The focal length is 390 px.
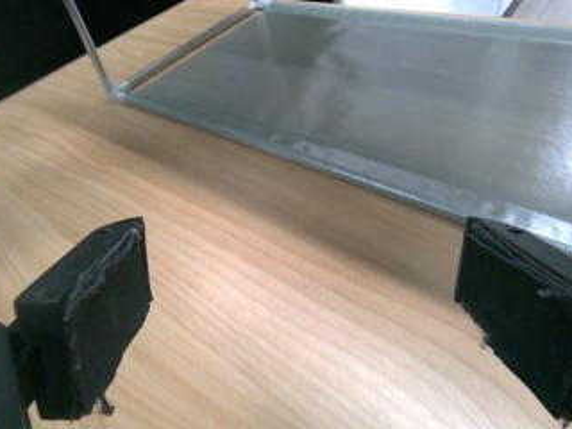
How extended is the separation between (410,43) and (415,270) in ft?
0.912

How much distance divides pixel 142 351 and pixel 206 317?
4.0 centimetres

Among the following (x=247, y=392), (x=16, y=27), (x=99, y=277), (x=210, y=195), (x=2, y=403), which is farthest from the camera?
(x=16, y=27)

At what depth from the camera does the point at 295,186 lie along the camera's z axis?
0.288 meters

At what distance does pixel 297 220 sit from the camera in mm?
266

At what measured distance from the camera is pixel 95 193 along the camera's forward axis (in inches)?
12.64

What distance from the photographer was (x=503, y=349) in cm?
8.2

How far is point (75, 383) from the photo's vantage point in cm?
6.2

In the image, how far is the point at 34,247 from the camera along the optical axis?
0.950 feet

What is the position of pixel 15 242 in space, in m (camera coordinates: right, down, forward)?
(-0.215, 0.022, 0.298)

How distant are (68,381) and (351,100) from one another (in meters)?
0.331

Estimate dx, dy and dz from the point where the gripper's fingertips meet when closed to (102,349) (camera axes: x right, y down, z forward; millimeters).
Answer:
(-38, 19, -42)

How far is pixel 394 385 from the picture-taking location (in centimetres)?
18.6

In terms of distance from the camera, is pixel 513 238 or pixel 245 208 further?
pixel 245 208

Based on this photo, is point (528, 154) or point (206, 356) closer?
point (206, 356)

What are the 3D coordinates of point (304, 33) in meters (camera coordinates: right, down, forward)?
(0.022, -0.217, 0.463)

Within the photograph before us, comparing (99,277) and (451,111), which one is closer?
(99,277)

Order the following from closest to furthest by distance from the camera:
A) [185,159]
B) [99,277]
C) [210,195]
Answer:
[99,277] < [210,195] < [185,159]

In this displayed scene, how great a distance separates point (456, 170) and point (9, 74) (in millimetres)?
1355

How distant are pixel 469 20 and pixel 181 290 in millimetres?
396

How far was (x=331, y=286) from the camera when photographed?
22.7 centimetres

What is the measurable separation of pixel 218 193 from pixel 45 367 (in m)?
0.239

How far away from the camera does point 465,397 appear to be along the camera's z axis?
17.8 cm

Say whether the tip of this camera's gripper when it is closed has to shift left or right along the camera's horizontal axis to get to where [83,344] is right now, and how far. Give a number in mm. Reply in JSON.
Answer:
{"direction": "left", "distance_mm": 38}

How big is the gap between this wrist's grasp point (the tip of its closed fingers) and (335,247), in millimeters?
137

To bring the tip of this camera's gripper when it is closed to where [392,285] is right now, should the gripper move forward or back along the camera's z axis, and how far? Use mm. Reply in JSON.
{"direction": "forward", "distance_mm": 109}

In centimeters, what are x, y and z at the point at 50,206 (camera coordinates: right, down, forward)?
(-20.0, -0.7, 32.0)
